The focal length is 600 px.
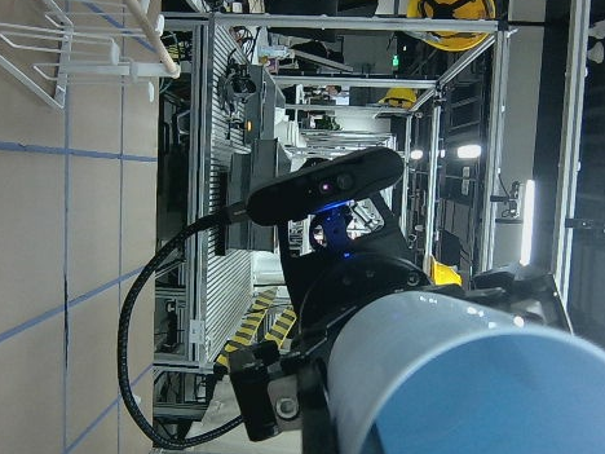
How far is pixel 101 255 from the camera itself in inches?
41.86

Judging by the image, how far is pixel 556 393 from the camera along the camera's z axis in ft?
0.540

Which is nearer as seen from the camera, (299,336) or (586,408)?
(586,408)

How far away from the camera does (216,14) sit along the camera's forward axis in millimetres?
1705

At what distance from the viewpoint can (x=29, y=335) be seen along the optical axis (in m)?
0.815

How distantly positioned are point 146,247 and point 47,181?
1.613 feet

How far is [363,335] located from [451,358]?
0.034 meters

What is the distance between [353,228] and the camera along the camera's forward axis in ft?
0.995

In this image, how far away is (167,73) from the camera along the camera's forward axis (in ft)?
2.740

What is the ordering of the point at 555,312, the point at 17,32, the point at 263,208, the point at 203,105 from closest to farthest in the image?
the point at 555,312 → the point at 263,208 → the point at 17,32 → the point at 203,105

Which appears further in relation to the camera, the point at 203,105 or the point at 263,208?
the point at 203,105

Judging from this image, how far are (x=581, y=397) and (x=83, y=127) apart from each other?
3.037 ft

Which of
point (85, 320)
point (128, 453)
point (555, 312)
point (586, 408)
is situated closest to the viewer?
point (586, 408)

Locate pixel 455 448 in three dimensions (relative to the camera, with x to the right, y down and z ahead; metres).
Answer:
(0.047, 0.068, 0.185)

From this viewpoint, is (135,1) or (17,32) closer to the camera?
(135,1)

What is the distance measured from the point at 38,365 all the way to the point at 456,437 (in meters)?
0.798

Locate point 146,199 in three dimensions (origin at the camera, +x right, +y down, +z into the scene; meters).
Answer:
(-0.341, -0.060, 1.303)

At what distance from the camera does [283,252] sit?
0.978ft

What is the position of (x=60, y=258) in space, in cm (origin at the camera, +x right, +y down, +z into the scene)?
(-36.7, 4.7, 89.8)

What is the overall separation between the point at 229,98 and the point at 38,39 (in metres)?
1.180

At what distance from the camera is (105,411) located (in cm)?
112.3

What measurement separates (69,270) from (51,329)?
0.097 metres

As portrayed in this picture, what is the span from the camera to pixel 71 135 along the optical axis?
0.913 meters
